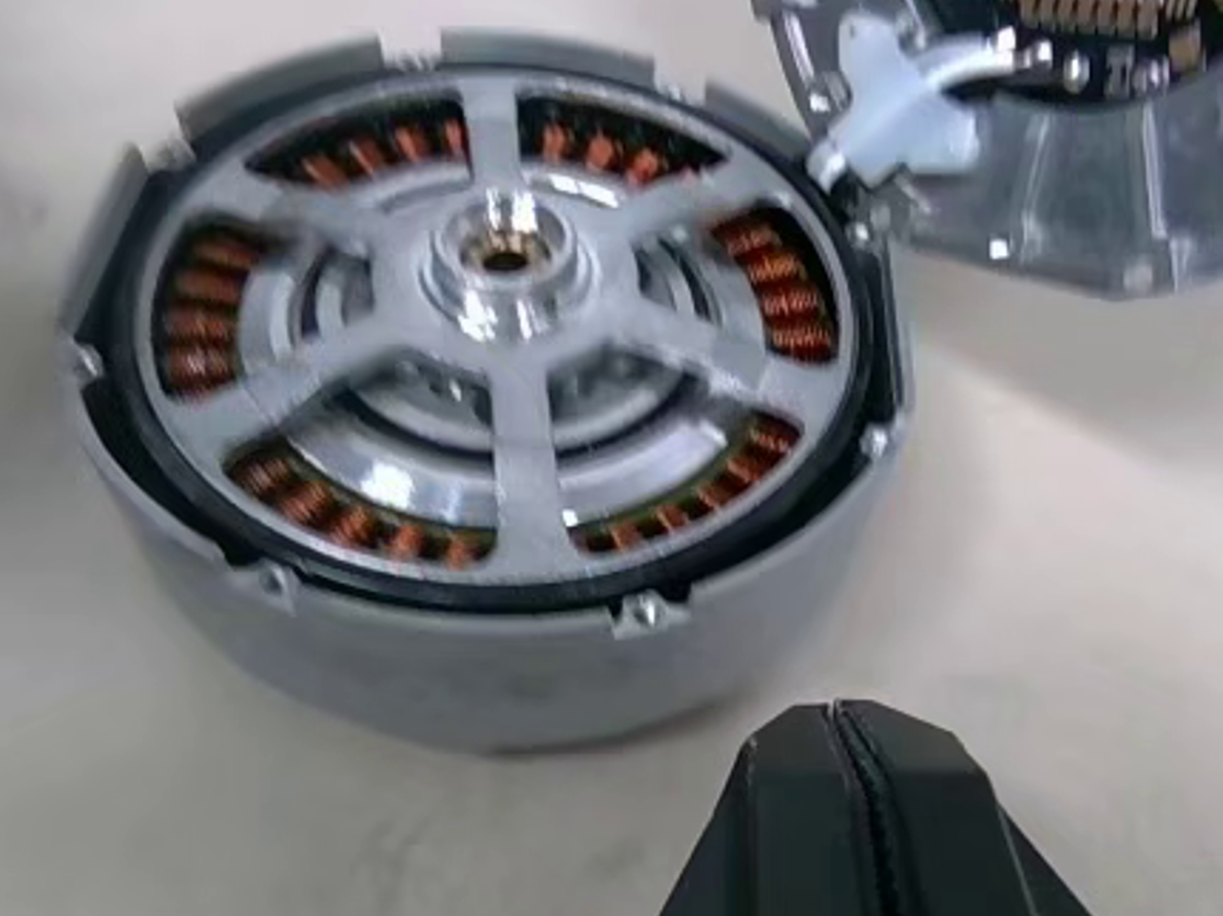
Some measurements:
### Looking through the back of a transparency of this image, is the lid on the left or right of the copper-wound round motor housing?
left

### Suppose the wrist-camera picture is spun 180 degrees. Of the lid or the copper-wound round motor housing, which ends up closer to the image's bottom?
the lid

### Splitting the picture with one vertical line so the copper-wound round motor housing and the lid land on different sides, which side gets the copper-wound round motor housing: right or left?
left

